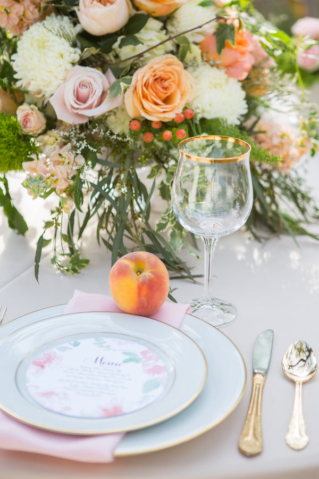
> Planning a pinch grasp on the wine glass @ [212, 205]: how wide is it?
About 0.087 meters, judging by the image.
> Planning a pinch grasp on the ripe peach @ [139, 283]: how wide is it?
About 0.069 meters, judging by the image.
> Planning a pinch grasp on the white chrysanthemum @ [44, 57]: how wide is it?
About 0.073 meters, judging by the image.
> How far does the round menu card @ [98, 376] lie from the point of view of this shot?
That's 0.675 meters.
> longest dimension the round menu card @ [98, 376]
My estimate is 0.139 meters.
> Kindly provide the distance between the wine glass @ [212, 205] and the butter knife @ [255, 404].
I'd say 0.232 meters.
